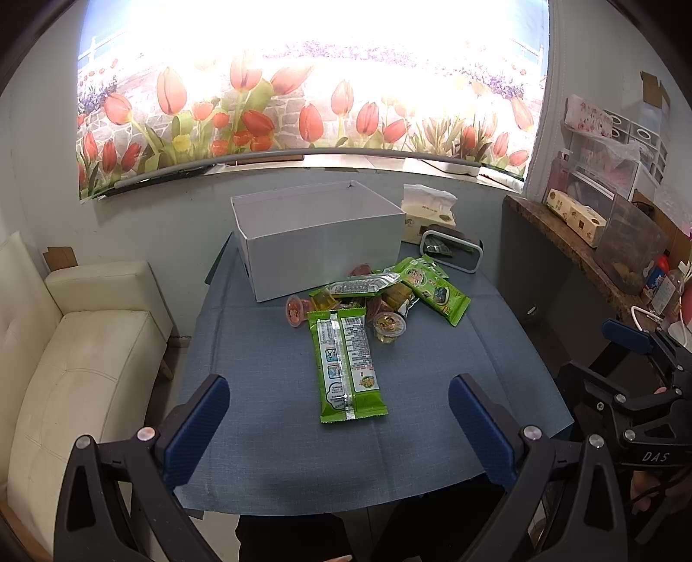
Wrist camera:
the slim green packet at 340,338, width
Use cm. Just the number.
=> 6.7
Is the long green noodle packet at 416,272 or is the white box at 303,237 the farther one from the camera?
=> long green noodle packet
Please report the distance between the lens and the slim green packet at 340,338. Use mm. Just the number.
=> 338
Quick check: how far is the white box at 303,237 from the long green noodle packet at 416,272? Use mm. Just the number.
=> 215
